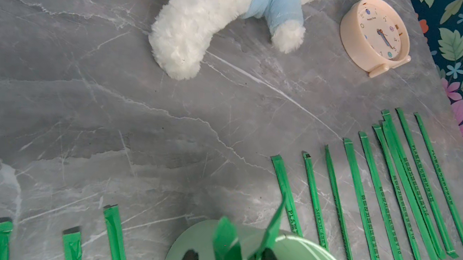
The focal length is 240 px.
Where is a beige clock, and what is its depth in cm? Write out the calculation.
Location: (375, 40)
Edges: (359, 1), (389, 69)
Size in the image = √((389 − 359)² + (69 − 1)²) = 74 px
Physical size ≈ 12.5 cm
Depth = focal length × physical size / size in the image = 240 × 12.5 / 74 = 40.5 cm
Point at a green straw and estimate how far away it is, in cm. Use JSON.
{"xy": [420, 123], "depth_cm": 44.4}
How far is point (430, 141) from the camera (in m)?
0.44
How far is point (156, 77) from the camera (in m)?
0.29
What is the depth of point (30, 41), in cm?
25.1
